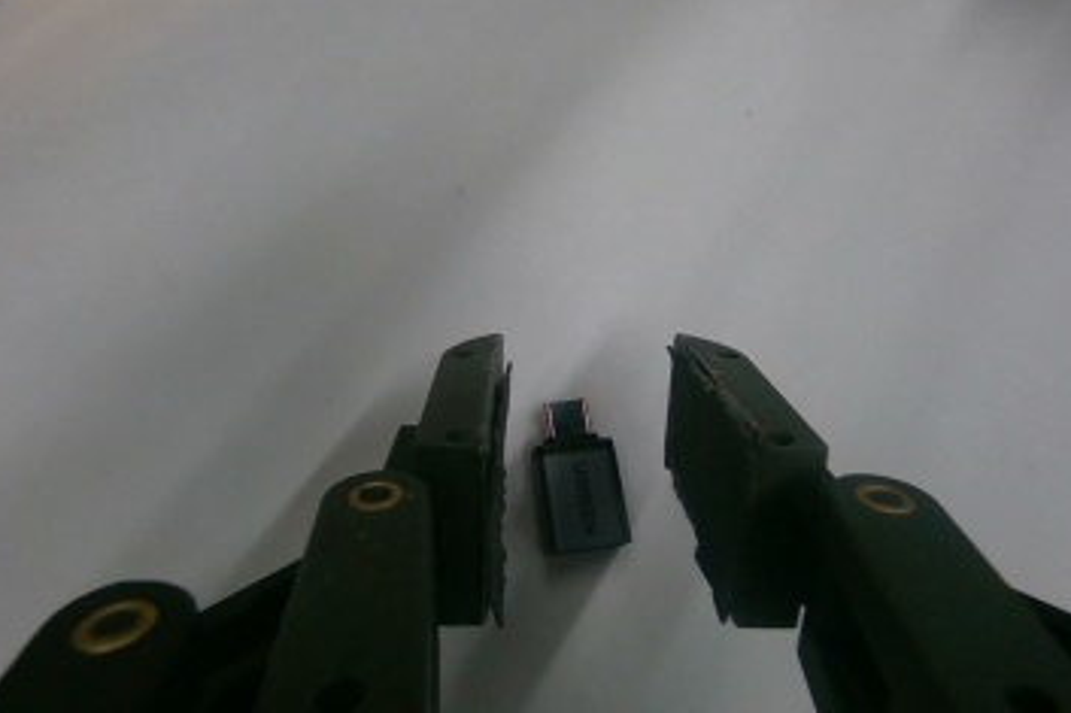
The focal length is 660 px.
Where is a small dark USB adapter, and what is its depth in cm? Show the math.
Location: (571, 462)
Endpoints: (566, 400), (588, 547)
Size in pixels = √((588 - 566)² + (547 - 400)²) = 149 px
True size ≈ 2.7 cm
Distance from the camera = focal length × true size / size in pixels = 660 × 2.7 / 149 = 12.0 cm
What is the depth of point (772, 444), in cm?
7.3
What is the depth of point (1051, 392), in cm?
14.1
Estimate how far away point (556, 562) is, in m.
0.12
